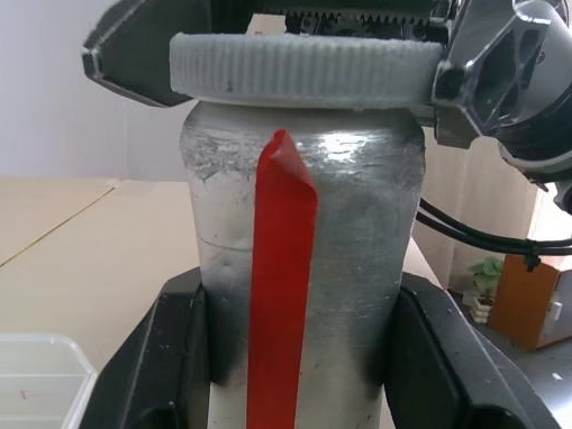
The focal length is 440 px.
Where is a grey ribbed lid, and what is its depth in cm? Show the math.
Location: (284, 70)
Edge pixels: (170, 67), (433, 75)
Size in the image = √((433 - 170)² + (75 - 67)²) = 263 px
Physical size ≈ 3.9 cm
Depth = focal length × physical size / size in the image = 440 × 3.9 / 263 = 6.5 cm
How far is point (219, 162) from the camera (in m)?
0.069
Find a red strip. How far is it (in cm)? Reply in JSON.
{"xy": [287, 199], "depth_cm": 6.4}
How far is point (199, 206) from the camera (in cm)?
7.6
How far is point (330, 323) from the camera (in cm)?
7.4
